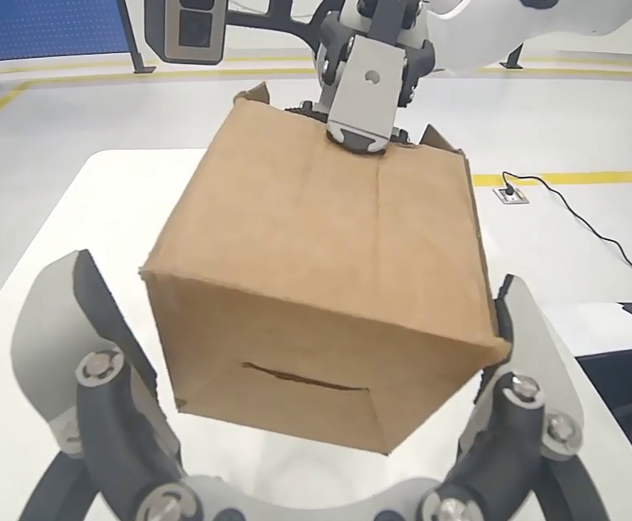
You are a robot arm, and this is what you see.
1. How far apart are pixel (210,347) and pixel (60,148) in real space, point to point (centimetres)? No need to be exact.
230
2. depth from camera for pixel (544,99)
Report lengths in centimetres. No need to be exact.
252
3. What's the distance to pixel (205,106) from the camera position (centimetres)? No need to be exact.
232
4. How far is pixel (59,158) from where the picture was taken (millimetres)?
1828
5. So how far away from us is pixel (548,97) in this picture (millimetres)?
2541
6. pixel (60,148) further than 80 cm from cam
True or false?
true
